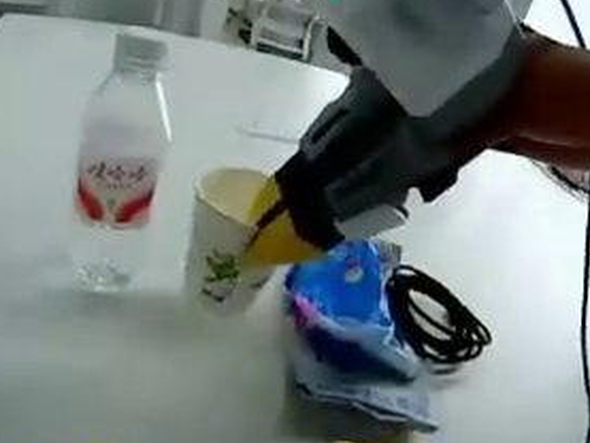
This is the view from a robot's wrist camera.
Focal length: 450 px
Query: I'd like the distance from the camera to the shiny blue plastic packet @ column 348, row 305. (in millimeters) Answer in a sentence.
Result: The camera is 334 mm from the shiny blue plastic packet @ column 348, row 305.
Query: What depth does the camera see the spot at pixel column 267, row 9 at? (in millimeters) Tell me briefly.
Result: Somewhere near 3255 mm.
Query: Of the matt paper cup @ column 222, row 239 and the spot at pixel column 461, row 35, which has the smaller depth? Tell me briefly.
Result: The spot at pixel column 461, row 35 is in front.
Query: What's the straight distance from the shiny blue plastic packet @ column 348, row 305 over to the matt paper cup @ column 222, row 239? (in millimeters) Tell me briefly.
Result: 125 mm or so.
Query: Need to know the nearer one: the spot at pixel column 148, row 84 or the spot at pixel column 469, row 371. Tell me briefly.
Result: Pretty sure it's the spot at pixel column 148, row 84.
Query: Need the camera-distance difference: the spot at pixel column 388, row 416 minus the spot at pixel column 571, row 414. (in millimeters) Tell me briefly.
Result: Approximately -102 mm.
